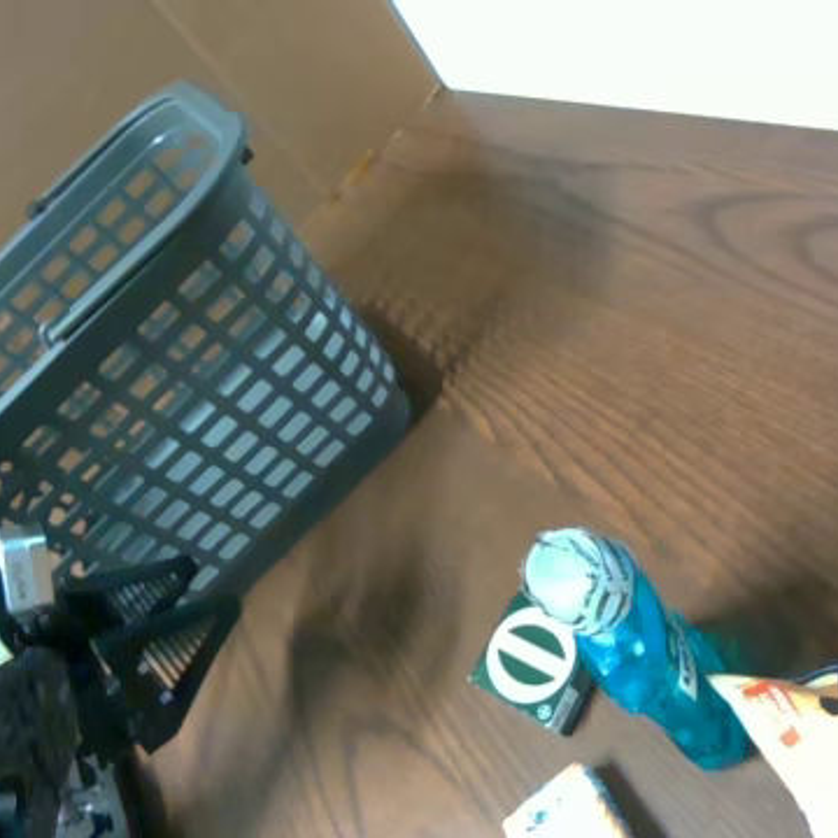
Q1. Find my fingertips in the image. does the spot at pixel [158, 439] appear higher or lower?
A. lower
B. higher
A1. B

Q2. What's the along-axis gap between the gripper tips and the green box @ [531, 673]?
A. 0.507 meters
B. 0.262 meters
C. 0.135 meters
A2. B

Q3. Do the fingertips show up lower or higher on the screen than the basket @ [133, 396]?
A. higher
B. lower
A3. B

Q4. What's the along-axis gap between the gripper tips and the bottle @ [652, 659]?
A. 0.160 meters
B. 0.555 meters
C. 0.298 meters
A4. A

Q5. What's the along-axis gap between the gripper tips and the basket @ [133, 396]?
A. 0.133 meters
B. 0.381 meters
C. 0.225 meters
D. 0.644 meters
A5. B

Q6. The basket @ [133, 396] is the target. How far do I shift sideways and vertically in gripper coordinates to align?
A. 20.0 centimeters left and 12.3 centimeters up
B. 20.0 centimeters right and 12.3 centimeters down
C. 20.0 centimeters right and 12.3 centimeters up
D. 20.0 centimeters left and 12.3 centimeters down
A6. D

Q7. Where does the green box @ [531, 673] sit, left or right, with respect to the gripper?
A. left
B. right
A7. B

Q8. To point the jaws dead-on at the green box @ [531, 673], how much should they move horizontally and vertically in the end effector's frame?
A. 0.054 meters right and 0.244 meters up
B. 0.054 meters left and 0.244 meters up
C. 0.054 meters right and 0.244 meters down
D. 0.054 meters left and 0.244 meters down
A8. C

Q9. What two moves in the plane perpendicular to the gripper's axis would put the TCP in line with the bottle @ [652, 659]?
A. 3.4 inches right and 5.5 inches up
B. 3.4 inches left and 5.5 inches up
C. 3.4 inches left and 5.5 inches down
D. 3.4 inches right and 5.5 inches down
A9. D

